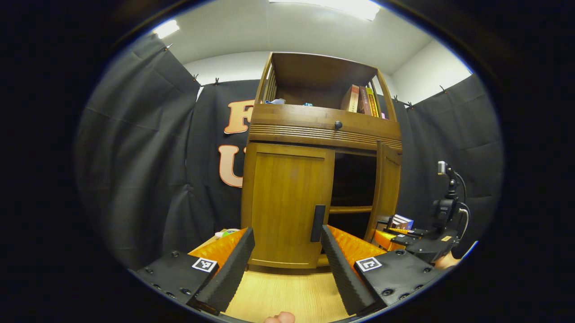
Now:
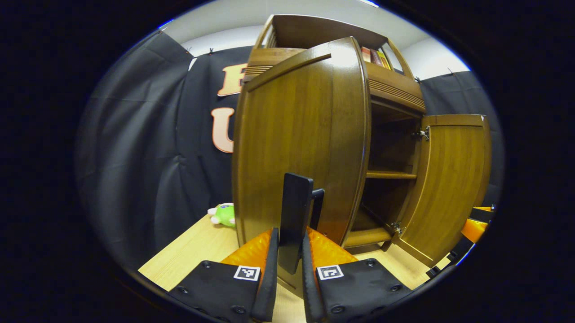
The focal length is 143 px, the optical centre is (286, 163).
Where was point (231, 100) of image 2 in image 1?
[236, 138]
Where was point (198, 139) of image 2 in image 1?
[206, 171]
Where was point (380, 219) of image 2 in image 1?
hidden
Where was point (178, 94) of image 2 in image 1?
[187, 126]
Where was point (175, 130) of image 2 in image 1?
[185, 161]
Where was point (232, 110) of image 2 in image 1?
[237, 149]
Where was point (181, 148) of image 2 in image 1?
[190, 177]
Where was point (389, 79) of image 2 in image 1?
[369, 127]
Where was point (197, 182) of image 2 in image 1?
[204, 209]
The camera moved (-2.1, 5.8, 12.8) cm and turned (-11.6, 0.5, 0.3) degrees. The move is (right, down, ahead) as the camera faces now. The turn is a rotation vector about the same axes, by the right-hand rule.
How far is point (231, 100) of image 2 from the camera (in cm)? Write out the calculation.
Same point in image 1: (236, 138)
Lens distortion: too large to triangulate
Depth ≈ 76.9 cm
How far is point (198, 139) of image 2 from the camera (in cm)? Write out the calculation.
Same point in image 1: (206, 171)
Lens distortion: too large to triangulate
Depth ≈ 84.4 cm
